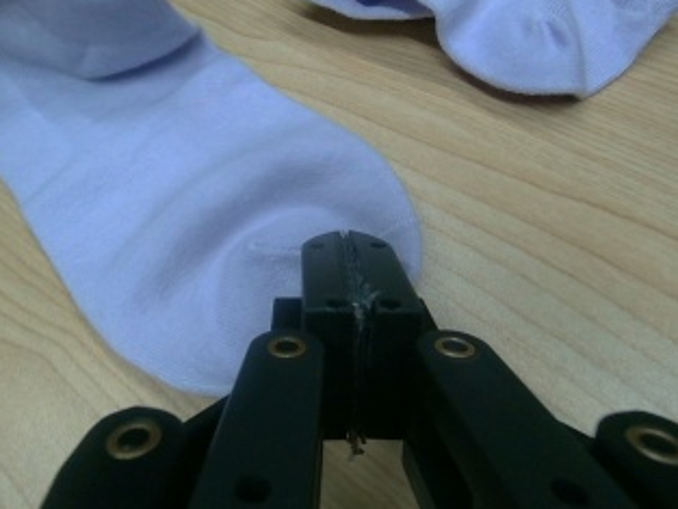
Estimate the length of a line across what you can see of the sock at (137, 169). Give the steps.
Real span ≈ 7.8 cm
Edge pixels: (41, 246), (254, 78)
Span in the image = √((254 − 41)² + (246 − 78)²) = 271 px
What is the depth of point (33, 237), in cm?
12.9
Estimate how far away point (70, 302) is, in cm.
11.7
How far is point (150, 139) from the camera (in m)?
0.13
